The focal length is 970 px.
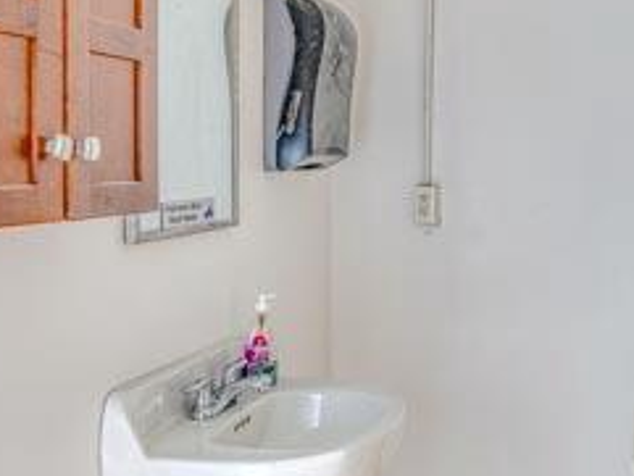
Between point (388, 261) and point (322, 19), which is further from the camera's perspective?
point (388, 261)

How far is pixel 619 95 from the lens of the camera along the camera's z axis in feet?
9.37

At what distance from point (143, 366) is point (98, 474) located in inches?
9.0

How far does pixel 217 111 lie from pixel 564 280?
4.25 feet

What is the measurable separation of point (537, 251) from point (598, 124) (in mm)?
432

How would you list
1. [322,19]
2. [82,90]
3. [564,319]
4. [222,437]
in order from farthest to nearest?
1. [564,319]
2. [322,19]
3. [222,437]
4. [82,90]

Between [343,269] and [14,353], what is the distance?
165cm

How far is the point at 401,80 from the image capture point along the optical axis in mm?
3025

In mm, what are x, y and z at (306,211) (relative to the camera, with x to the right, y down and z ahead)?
(-23, -78, 2851)

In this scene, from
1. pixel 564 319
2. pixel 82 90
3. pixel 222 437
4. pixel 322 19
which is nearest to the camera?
pixel 82 90

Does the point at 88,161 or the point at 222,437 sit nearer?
the point at 88,161

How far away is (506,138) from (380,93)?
1.39 ft

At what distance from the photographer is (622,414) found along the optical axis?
291 cm

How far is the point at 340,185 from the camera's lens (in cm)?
308

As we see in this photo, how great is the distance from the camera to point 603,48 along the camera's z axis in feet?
9.38

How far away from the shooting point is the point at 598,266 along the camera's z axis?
290 centimetres

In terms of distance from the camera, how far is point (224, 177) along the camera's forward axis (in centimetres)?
224

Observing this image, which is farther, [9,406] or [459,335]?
[459,335]

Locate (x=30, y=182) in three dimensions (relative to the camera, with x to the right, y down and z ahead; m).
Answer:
(-0.34, -0.07, 1.25)

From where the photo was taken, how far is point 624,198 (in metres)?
2.87

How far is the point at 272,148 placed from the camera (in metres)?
2.48

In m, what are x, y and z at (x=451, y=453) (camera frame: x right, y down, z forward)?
(0.43, 0.68, 3.06)

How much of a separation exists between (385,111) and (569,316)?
86 cm
